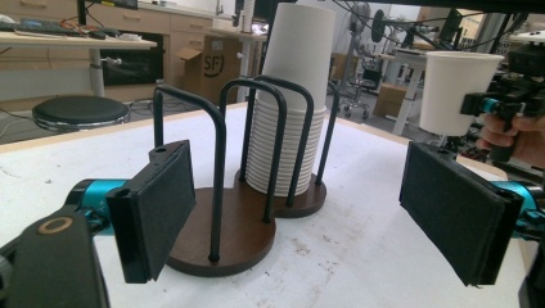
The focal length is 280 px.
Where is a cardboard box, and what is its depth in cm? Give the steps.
Position in the image: (392, 93)
Edges: (385, 114), (395, 84)
Size in the image = √((395 - 385)² + (114 - 84)²) = 32 px
True size ≈ 39.8 cm
Distance from the camera = focal length · true size / size in the image = 280 · 39.8 / 32 = 348.2 cm
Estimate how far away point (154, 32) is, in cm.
237.3
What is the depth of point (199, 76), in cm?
245.0
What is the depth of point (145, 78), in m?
2.51
